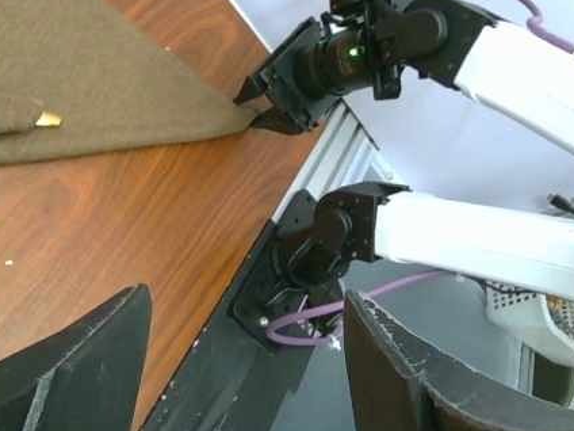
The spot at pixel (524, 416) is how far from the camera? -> Seen from the camera, the spot at pixel (524, 416) lies at a depth of 2.5 inches.
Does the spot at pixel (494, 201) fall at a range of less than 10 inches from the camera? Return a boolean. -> False
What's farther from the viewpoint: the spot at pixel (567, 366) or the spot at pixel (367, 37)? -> Of the spot at pixel (567, 366) and the spot at pixel (367, 37), the camera is farther from the spot at pixel (567, 366).
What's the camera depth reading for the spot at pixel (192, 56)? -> Relative to the camera, the spot at pixel (192, 56) sits at a depth of 23.1 inches.
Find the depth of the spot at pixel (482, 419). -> The spot at pixel (482, 419) sits 2.4 inches from the camera.
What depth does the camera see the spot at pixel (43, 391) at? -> Looking through the camera, the spot at pixel (43, 391) is about 3.1 inches away.
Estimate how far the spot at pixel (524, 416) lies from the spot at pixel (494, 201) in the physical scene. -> The vector from the spot at pixel (494, 201) to the spot at pixel (524, 416) has a length of 30.5 inches.
